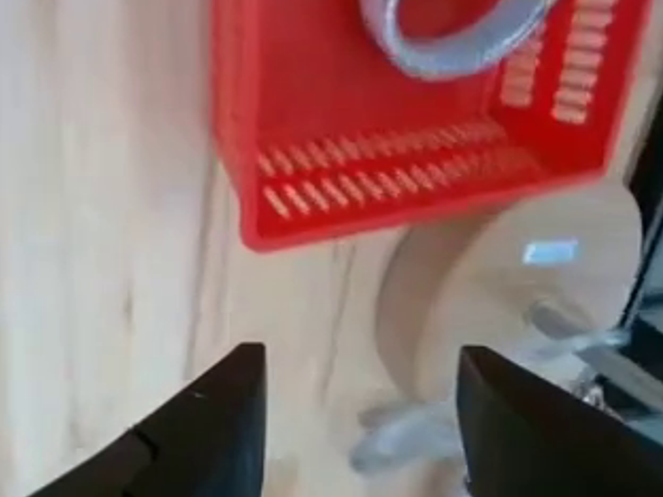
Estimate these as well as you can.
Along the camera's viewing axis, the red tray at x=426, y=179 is 9.6 inches out.
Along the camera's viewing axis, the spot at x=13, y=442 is 9.9 inches out.
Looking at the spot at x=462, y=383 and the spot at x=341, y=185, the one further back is the spot at x=341, y=185.
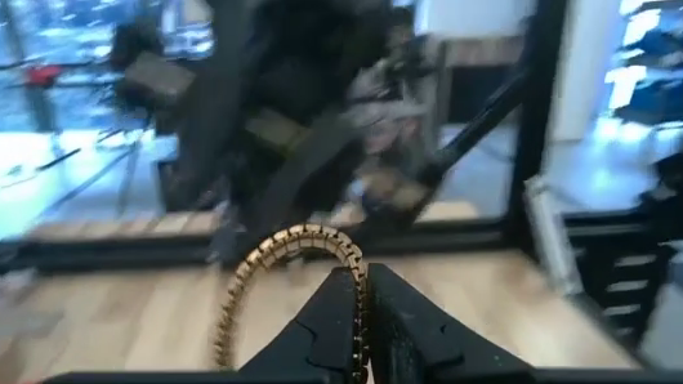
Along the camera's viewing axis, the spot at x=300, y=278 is 20.7 inches out.
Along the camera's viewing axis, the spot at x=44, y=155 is 146.1 inches out.
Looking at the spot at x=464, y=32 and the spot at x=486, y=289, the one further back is the spot at x=464, y=32.
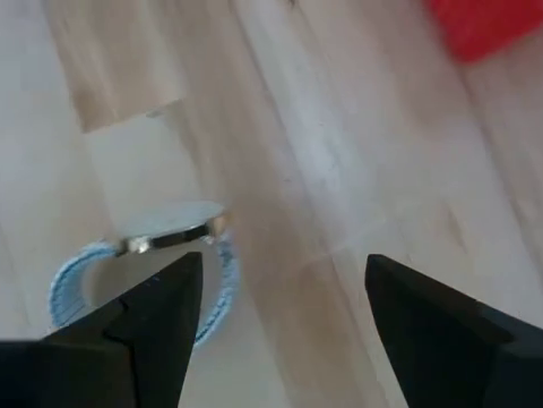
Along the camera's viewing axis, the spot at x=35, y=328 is 5.6 inches out.
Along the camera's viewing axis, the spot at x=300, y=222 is 5.9 inches out.
